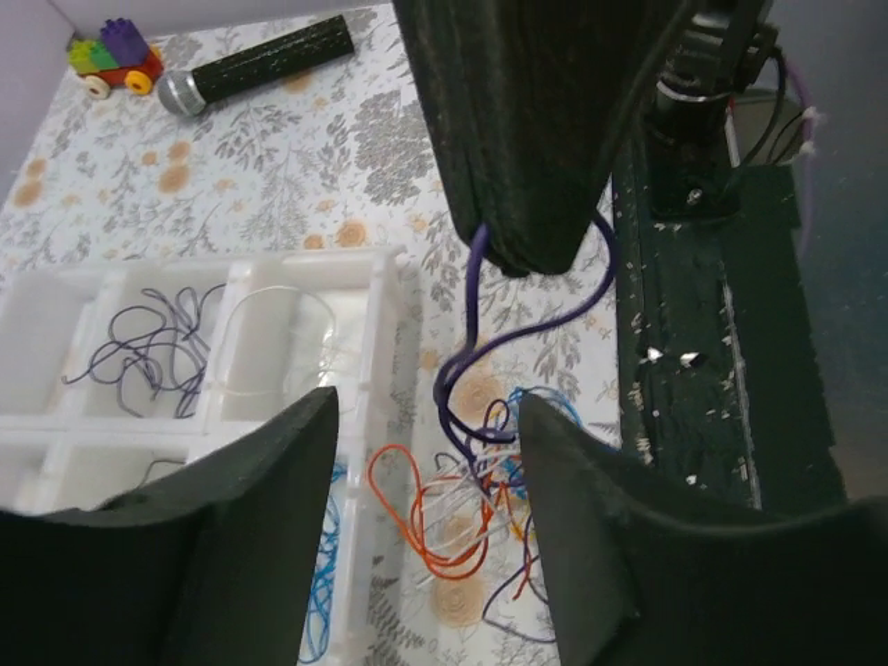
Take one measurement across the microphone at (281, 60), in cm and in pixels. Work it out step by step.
Actual size ≈ 22.7 cm
Edges: (160, 100), (350, 38)
Apparent size = √((350 − 160)² + (100 − 38)²) = 200 px
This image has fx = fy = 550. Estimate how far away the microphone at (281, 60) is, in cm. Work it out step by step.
Distance = focal length × actual size ÷ apparent size = 550 × 22.7 ÷ 200 = 62.4 cm
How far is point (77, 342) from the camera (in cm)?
54.1
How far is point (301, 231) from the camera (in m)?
0.541
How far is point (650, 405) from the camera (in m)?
0.413
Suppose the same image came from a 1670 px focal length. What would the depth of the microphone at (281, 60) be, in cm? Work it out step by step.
Distance = focal length × actual size ÷ apparent size = 1670 × 22.7 ÷ 200 = 189.5 cm
